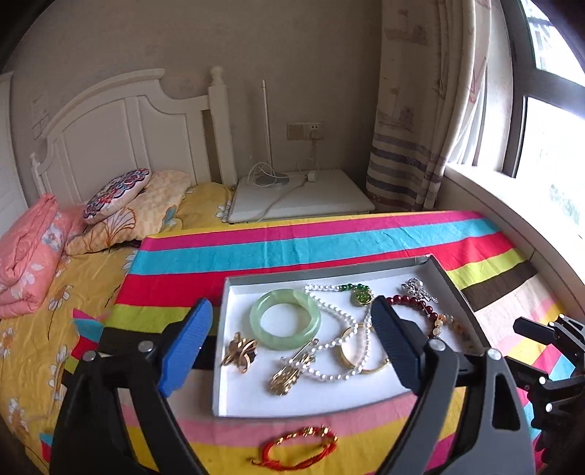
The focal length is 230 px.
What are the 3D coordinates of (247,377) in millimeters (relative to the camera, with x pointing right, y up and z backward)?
(-44, -135, -191)

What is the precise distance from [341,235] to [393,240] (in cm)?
9.4

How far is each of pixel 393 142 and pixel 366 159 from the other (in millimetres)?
357

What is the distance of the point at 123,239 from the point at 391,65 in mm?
1169

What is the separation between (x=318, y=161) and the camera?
1059 millimetres

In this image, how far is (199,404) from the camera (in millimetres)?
165

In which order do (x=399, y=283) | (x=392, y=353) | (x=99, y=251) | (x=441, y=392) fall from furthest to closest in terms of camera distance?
(x=99, y=251)
(x=399, y=283)
(x=392, y=353)
(x=441, y=392)

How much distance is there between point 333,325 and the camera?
241mm

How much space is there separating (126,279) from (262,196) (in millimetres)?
628

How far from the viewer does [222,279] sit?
30.9 cm

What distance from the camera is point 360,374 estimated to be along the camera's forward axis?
0.620 ft

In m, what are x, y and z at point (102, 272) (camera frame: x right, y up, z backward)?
(-0.636, -0.106, -0.555)

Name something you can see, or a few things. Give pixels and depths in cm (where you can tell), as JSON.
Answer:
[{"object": "shallow white cardboard tray", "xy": [233, 369], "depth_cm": 19.5}, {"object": "red-and-gold cord bracelet", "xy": [298, 448]}]

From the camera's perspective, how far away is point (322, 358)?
207 mm

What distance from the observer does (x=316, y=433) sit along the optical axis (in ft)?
0.47

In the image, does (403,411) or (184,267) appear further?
(184,267)

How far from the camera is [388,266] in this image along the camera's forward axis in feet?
0.94

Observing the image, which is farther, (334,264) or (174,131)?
(174,131)
